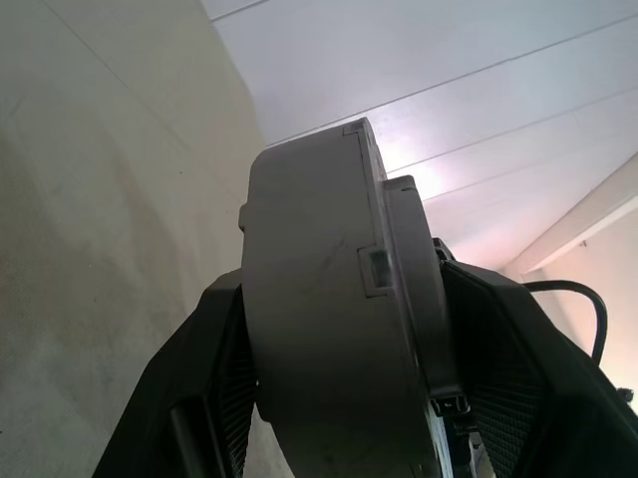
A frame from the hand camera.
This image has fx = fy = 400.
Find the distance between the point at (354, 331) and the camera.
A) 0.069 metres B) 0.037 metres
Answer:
A
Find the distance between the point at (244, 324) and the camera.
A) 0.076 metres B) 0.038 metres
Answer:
A
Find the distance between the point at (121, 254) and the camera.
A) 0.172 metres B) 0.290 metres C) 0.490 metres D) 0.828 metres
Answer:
A
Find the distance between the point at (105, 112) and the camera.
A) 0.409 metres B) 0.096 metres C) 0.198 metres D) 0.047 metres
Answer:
C
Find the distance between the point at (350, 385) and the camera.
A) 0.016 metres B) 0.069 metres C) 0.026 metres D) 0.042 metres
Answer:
B
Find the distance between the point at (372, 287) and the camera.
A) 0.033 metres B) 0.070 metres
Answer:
B
